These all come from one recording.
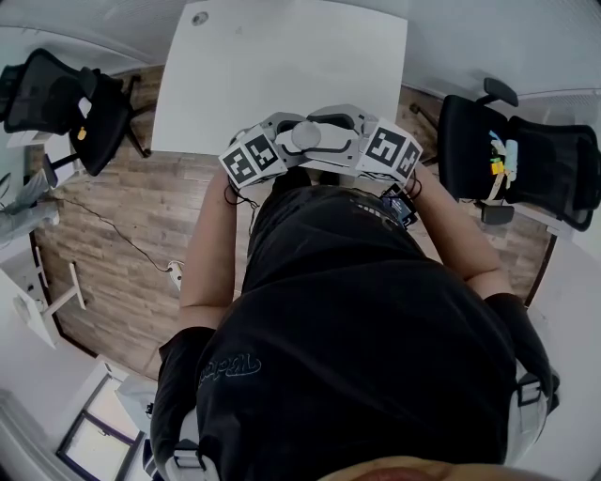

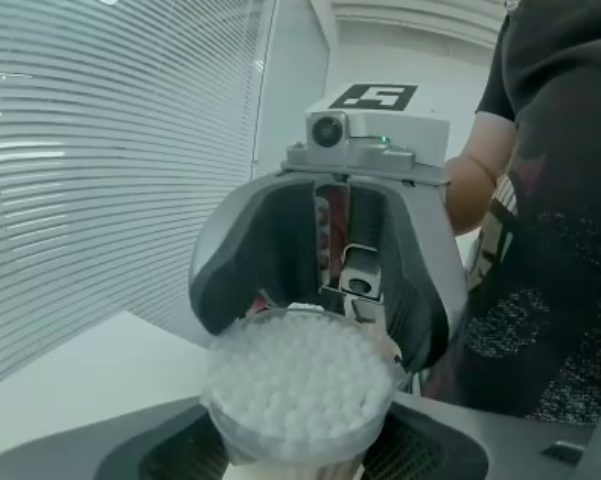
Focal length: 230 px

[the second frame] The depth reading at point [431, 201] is 10 centimetres.
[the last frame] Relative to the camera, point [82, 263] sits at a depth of 39 centimetres.
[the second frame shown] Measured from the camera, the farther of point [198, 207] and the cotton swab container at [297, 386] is point [198, 207].
